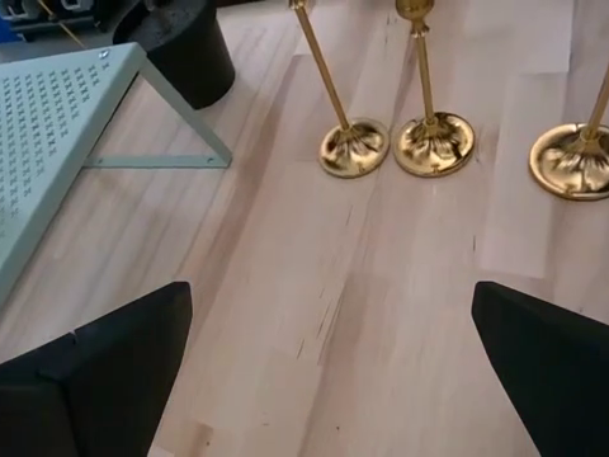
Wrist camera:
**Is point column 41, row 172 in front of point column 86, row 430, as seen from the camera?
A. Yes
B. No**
B

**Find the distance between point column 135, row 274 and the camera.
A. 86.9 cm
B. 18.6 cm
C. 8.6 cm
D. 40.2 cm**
D

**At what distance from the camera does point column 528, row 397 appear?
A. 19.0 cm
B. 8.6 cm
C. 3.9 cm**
B

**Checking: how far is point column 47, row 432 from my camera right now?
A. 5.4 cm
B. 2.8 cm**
A

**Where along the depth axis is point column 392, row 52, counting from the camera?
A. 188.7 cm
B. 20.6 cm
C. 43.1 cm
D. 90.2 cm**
C

